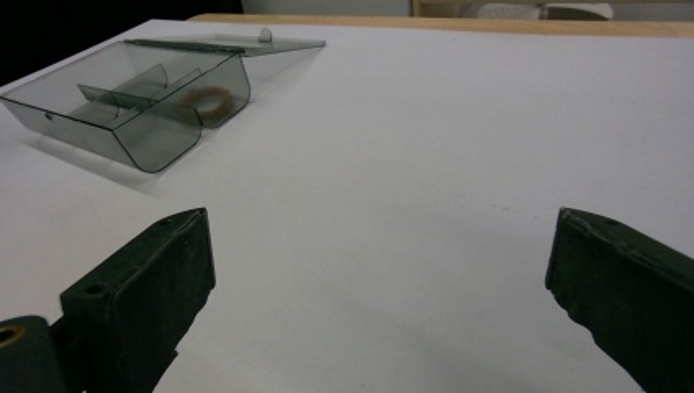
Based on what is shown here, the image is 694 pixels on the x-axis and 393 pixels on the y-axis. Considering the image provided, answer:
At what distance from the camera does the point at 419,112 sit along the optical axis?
0.268 m

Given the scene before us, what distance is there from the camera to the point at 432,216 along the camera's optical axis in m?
0.190

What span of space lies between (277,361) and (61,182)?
0.792 feet

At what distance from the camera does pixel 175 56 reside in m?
0.341

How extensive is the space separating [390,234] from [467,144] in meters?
0.089

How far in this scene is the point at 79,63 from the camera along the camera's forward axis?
0.346 metres

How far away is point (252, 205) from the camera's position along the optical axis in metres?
0.218

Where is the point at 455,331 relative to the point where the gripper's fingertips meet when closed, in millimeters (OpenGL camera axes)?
(35, -48, -31)

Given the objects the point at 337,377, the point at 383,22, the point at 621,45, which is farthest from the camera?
the point at 383,22

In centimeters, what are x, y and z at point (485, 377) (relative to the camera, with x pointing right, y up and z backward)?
(5.1, -6.6, -12.9)

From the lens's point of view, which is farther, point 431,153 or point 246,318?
point 431,153

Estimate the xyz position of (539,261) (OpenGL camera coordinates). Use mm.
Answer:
(87, -29, -160)

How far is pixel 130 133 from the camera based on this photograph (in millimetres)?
233

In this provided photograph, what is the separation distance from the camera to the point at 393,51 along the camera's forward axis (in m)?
0.356

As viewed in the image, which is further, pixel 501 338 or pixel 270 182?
pixel 270 182

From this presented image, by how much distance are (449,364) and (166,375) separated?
4.55 inches

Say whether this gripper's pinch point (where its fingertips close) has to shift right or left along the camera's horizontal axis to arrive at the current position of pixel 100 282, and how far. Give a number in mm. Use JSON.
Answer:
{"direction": "left", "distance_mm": 50}

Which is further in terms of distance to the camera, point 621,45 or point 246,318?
point 621,45

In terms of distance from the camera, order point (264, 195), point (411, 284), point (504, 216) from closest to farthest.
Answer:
point (411, 284)
point (504, 216)
point (264, 195)

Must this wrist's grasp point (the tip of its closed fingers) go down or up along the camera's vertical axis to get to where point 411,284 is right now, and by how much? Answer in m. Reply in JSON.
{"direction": "down", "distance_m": 0.034}

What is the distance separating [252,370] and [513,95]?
249mm

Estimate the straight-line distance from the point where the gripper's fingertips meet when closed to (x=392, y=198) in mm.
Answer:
93

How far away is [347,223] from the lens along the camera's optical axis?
196 millimetres

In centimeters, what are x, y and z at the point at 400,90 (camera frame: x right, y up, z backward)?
(4.5, 8.7, -29.6)

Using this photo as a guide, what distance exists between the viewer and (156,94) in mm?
360

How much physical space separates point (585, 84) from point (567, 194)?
12.6 centimetres

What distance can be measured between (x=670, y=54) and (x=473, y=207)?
0.233 metres
